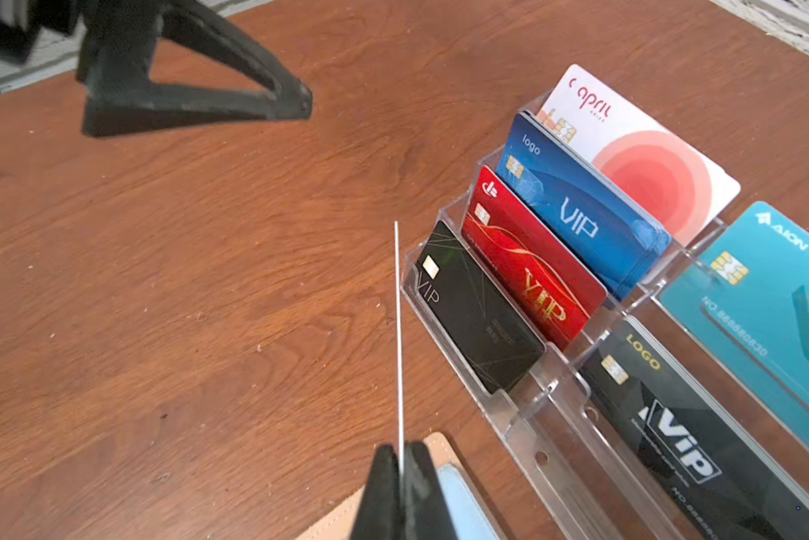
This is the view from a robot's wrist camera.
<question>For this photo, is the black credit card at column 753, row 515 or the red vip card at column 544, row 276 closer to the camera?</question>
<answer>Pretty sure it's the black credit card.</answer>
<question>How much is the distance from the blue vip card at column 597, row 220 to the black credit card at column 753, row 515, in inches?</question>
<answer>Looks like 4.6 inches.</answer>
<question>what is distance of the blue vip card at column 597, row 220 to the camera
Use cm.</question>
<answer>Roughly 21.0 centimeters from the viewpoint.</answer>
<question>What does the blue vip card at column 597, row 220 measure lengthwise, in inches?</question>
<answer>I'd put the blue vip card at column 597, row 220 at 3.6 inches.</answer>
